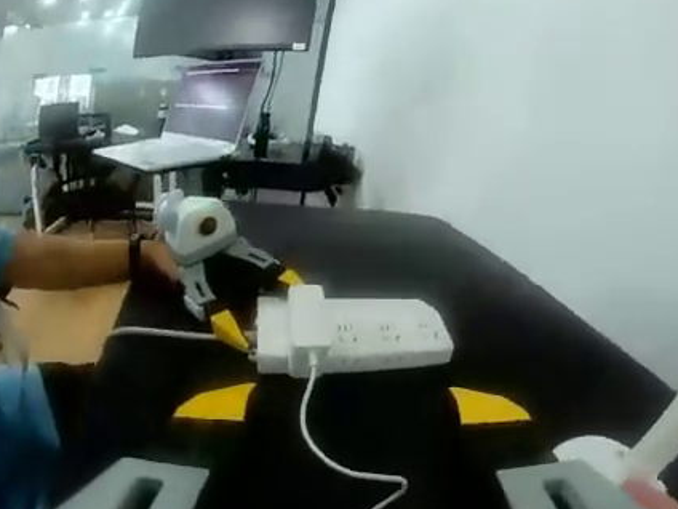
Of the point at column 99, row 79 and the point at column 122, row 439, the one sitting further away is the point at column 99, row 79.
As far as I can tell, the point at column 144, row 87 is 2159 mm from the camera.
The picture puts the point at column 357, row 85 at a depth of 1626 mm.
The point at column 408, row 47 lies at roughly 1090 mm from the camera.
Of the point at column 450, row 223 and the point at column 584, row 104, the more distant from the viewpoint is the point at column 450, row 223.
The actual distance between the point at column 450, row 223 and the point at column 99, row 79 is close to 3000 mm.
